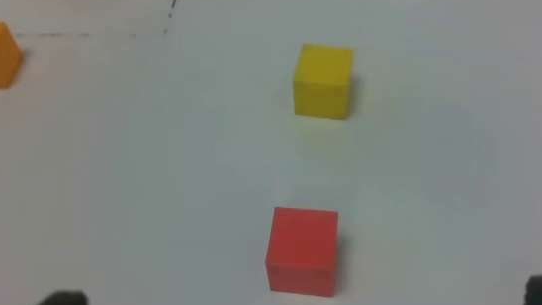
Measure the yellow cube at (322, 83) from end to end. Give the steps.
True size ≈ 5.5 cm
Edge pixels: (319, 117), (326, 45)
Size in the image = sqrt((326 - 319)^2 + (117 - 45)^2) = 72 px
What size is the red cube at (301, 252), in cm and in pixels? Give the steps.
True size ≈ 5.2 cm
Edge pixels: (299, 293), (304, 209)
Size in the image = sqrt((304 - 299)^2 + (293 - 209)^2) = 84 px
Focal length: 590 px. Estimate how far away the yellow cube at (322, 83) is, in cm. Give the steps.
Distance from the camera = focal length * true size / size in the image = 590 * 5.5 / 72 = 45.1 cm
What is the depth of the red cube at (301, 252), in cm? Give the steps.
Distance from the camera = focal length * true size / size in the image = 590 * 5.2 / 84 = 36.5 cm
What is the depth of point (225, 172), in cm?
44.0
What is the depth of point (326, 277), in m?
0.355
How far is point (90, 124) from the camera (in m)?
0.478
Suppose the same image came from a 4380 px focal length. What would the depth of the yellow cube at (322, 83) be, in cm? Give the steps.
Distance from the camera = focal length * true size / size in the image = 4380 * 5.5 / 72 = 334.6 cm
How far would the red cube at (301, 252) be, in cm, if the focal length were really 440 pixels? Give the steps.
Distance from the camera = focal length * true size / size in the image = 440 * 5.2 / 84 = 27.2 cm
